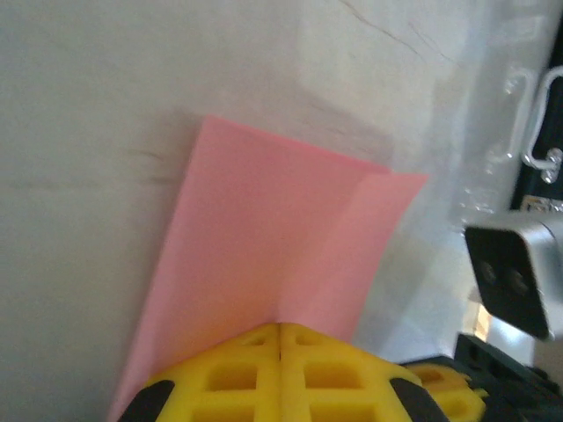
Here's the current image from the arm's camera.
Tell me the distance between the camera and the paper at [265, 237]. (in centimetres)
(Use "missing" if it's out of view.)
Roughly 8.4 cm
